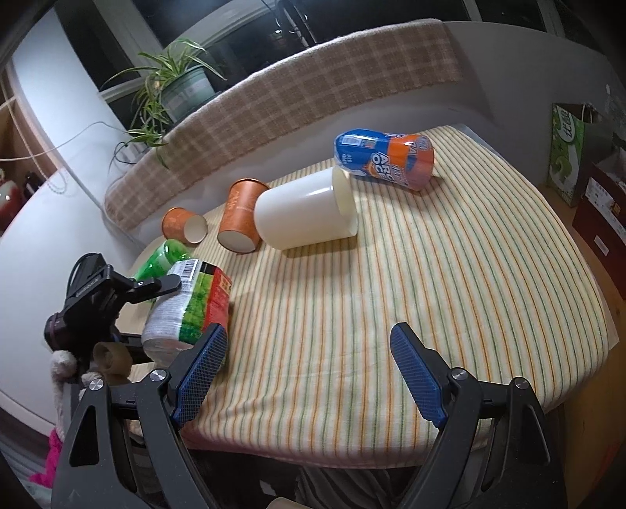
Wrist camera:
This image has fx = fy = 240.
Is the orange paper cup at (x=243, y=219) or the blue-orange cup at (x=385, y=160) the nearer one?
The blue-orange cup
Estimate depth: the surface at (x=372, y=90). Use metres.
0.332 m
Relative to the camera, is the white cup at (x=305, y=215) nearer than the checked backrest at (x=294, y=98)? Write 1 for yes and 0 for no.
1
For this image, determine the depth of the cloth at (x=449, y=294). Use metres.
0.167 m
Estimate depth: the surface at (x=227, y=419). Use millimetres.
175 mm
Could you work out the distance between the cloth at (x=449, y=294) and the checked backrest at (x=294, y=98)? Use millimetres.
384 mm
